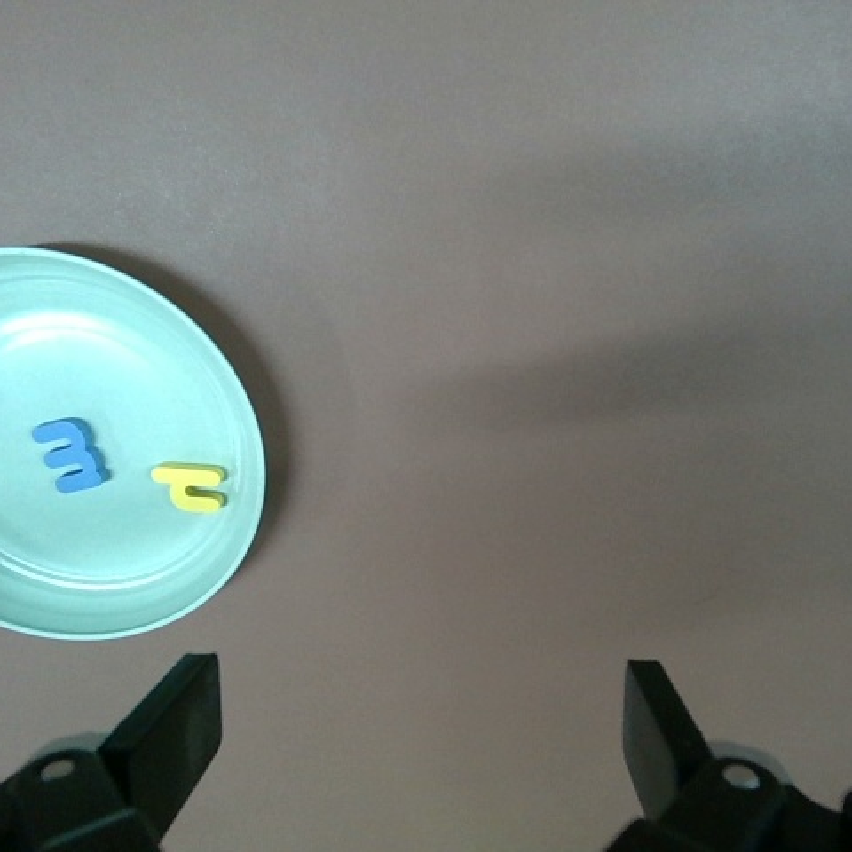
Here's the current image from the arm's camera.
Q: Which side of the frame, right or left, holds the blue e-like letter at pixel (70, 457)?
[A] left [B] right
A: [A] left
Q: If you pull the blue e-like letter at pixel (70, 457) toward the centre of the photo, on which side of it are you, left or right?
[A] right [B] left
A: [A] right
